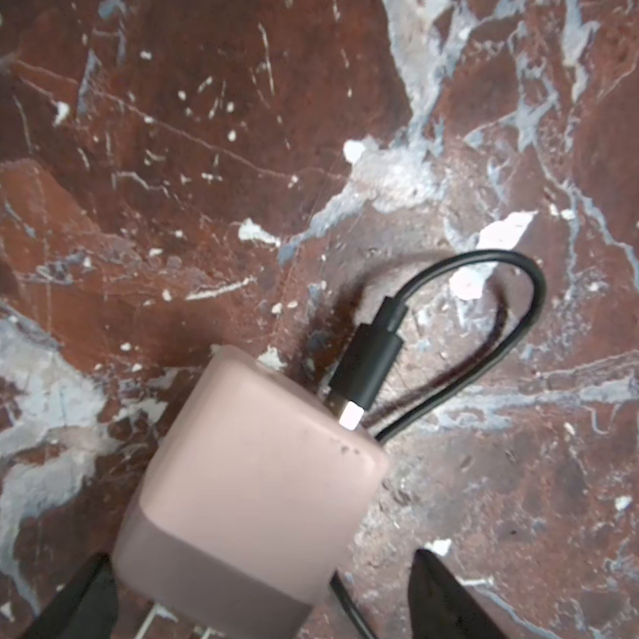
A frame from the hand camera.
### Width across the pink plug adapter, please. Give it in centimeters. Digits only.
4.3

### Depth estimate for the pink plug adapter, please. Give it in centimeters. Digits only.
8.7

